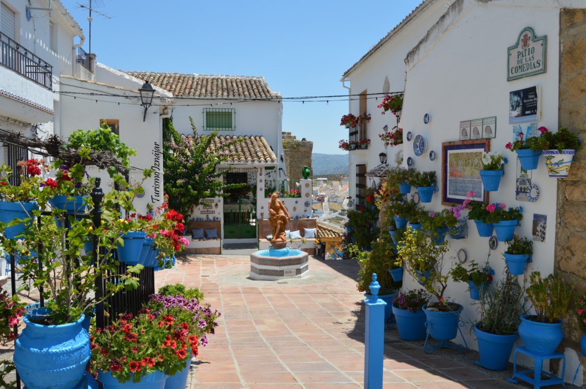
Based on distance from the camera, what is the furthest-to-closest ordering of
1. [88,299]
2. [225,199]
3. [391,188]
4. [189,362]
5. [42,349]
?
[225,199]
[391,188]
[189,362]
[88,299]
[42,349]

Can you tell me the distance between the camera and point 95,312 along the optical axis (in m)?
4.05

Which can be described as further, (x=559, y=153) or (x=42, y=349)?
(x=559, y=153)

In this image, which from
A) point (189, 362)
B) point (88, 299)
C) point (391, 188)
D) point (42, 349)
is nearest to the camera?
point (42, 349)

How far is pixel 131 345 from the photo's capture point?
147 inches

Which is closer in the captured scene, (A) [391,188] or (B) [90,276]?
(B) [90,276]

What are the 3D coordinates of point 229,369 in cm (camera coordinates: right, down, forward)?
(-70, 195, 564)

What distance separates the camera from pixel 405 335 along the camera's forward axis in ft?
24.6

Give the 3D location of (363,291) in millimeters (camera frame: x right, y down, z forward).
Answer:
(1281, 1776, 9219)

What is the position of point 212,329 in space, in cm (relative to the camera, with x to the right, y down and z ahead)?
(-88, 148, 556)

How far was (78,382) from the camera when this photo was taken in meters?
3.57

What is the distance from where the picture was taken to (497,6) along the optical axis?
6.34 m

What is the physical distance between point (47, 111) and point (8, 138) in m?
6.92

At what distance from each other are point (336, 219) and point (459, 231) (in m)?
23.5

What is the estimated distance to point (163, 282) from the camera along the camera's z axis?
11.9 metres

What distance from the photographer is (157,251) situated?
5.10 metres

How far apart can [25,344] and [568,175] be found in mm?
5094

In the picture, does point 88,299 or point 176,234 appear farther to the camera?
point 176,234

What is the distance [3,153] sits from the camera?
34.2ft

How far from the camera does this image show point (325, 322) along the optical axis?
27.8 feet

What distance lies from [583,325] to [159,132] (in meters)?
12.4

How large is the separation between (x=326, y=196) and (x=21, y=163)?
47566 millimetres

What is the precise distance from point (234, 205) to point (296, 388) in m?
14.3
